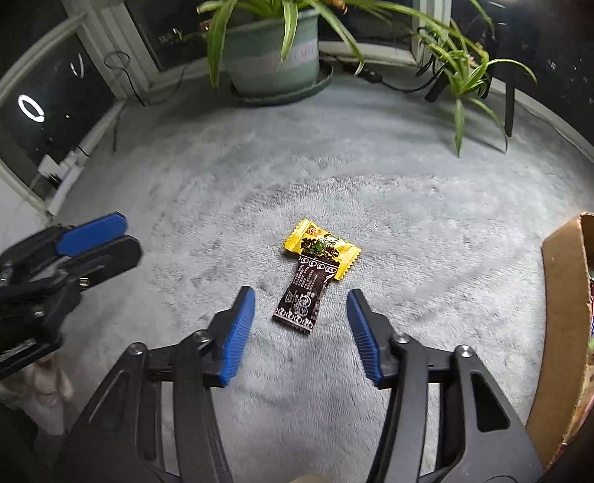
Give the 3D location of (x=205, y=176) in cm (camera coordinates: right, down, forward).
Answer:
(-9.7, -6.1, 22.2)

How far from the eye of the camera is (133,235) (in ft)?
0.680

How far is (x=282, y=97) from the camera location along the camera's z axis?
0.806 feet

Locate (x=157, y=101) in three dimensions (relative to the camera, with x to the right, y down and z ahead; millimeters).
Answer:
(-313, -296, 373)

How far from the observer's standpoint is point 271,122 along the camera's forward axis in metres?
0.244

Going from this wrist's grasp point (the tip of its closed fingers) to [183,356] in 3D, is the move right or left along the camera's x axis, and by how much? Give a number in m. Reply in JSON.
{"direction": "left", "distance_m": 0.039}

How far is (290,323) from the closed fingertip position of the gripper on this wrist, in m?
0.028

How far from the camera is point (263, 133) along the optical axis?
0.236 m

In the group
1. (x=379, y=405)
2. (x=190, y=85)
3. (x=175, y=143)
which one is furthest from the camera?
(x=190, y=85)

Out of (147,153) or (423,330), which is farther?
(147,153)

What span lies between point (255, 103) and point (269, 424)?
0.333 meters

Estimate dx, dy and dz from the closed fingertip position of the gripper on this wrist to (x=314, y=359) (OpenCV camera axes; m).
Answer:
(0.009, 0.044, 0.003)

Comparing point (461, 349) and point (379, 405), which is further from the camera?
point (379, 405)

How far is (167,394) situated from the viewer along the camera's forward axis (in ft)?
0.426

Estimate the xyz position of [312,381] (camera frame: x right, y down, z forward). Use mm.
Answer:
(9, 95, 126)

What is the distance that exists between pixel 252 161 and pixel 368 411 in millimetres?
235

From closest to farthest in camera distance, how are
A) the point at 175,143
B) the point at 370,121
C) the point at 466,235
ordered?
the point at 466,235, the point at 370,121, the point at 175,143

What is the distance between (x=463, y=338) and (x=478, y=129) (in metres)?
0.246

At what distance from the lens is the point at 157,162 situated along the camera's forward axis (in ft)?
0.838

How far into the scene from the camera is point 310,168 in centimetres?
20.1

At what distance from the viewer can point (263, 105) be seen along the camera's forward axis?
259 mm

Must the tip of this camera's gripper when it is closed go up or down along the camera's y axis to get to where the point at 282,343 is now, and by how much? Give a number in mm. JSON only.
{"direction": "down", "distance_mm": 36}

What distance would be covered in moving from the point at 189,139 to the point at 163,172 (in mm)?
59

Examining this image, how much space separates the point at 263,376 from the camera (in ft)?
0.433

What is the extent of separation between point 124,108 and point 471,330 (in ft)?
2.671

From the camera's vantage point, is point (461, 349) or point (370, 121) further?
point (370, 121)

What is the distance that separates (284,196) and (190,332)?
13.6 cm
